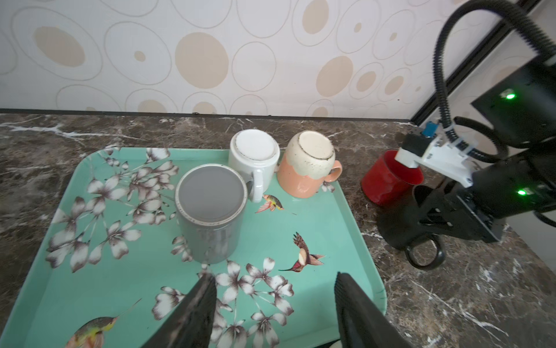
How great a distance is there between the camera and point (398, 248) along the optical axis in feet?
1.22

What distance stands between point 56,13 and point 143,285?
39.7 cm

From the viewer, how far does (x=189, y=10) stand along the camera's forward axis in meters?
0.34

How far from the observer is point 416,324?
30.2 cm

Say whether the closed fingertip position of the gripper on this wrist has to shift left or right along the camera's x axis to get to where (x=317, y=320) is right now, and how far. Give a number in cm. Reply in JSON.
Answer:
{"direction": "right", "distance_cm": 5.9}

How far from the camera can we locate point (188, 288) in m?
0.25

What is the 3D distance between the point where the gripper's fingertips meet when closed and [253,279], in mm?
205

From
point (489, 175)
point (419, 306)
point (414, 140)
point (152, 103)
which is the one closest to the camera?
point (489, 175)

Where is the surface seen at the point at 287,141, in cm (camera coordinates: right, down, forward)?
(2.8, -7.4, 47.2)

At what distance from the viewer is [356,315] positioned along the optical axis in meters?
0.07

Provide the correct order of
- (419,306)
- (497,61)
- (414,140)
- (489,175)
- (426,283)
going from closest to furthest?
1. (489,175)
2. (414,140)
3. (419,306)
4. (426,283)
5. (497,61)

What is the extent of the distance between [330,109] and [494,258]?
504 mm

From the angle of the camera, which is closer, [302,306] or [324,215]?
[302,306]

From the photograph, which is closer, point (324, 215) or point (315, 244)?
point (315, 244)

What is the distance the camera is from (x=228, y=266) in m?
0.28

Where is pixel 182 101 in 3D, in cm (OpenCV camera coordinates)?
(-21.5, -15.8, 44.9)

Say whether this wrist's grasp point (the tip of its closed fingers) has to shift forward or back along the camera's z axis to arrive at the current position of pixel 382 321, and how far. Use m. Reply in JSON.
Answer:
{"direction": "back", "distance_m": 0.030}

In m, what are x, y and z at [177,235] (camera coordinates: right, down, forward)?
(-0.144, 0.083, 0.285)

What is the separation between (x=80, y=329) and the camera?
208mm

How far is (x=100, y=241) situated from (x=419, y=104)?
0.93 m

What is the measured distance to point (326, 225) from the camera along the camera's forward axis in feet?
1.18

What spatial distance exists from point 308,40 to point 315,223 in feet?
1.21

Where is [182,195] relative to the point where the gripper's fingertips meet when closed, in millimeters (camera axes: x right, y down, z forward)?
(-95, -30, 106)

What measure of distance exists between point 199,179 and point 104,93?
13.75 inches

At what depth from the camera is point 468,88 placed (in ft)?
2.01

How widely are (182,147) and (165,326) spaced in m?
0.37

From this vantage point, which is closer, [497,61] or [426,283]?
[426,283]
